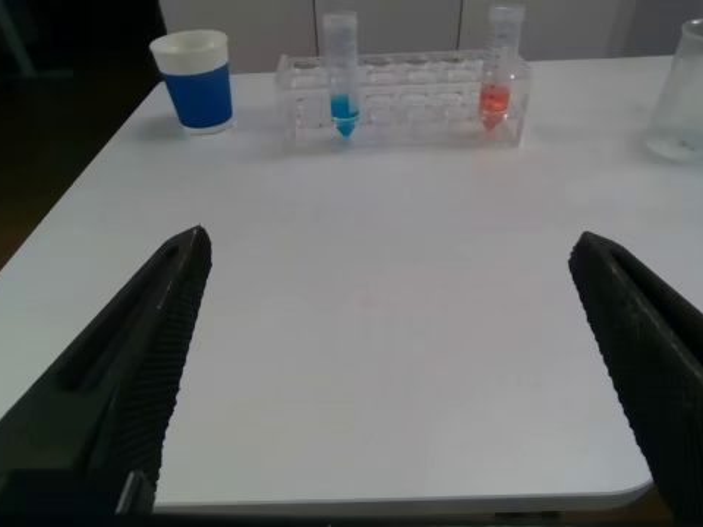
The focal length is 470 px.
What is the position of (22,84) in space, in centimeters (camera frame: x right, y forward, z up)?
(-202.4, 286.4, 110.5)

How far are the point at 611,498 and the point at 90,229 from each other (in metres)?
0.40

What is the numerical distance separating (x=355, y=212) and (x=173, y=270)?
303 millimetres

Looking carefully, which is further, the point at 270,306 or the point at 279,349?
the point at 270,306

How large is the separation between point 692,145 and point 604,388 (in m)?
0.30

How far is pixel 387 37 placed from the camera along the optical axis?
129.9 centimetres

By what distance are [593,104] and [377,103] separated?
0.27 meters

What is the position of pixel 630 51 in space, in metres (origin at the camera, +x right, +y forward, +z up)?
(0.677, 1.144, 0.513)

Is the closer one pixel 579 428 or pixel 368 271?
pixel 579 428

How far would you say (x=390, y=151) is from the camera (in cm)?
46.9

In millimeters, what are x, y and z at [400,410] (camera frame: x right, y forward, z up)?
(26, 250, -78)

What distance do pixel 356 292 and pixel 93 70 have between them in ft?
11.02

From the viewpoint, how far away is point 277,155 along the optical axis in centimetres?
47.3

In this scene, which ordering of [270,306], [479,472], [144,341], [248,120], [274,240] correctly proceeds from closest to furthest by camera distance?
[144,341]
[479,472]
[270,306]
[274,240]
[248,120]

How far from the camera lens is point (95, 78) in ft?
9.44

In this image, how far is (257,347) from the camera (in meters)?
0.29

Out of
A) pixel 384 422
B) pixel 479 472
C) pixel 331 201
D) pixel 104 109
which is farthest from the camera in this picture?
pixel 104 109

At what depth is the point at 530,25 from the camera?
1.16 m

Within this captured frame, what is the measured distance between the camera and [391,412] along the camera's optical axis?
250 millimetres

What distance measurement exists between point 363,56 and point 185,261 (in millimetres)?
446

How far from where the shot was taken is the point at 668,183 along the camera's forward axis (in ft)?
1.34

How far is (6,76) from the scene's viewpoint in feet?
9.76

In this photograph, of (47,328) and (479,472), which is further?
(47,328)
